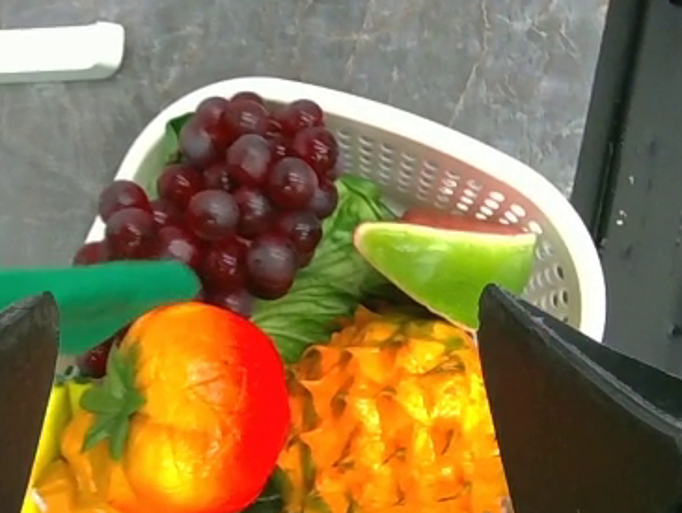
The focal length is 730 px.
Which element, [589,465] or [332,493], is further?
[332,493]

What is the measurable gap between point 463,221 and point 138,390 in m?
0.194

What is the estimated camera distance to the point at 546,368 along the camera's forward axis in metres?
0.116

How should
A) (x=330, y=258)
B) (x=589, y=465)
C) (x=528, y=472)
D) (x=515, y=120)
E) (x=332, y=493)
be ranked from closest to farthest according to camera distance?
(x=589, y=465) < (x=528, y=472) < (x=332, y=493) < (x=330, y=258) < (x=515, y=120)

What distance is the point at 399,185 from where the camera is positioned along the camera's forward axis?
0.395 meters

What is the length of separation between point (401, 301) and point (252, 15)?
22.3cm

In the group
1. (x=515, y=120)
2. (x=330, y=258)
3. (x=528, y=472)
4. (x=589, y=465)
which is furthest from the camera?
(x=515, y=120)

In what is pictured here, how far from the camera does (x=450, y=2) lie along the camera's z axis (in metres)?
0.445

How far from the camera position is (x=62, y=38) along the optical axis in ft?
1.452

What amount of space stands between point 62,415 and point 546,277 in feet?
0.770

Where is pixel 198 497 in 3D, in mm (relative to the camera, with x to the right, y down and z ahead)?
(-47, 79, 242)

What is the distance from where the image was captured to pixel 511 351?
0.134 meters

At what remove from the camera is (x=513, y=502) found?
0.134m

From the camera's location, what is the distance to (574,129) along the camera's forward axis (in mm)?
431

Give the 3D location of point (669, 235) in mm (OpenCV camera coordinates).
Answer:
(180, -12, 419)

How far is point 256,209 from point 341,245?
64 millimetres

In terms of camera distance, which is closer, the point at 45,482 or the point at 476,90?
the point at 45,482

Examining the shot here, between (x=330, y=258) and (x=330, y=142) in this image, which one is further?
(x=330, y=258)

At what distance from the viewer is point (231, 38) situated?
0.454 metres

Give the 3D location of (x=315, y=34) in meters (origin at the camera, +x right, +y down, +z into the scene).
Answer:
(-0.016, -0.139, 0.450)

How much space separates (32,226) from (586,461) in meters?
0.421

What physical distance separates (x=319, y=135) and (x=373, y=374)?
0.100 metres

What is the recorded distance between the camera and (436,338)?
11.56 inches
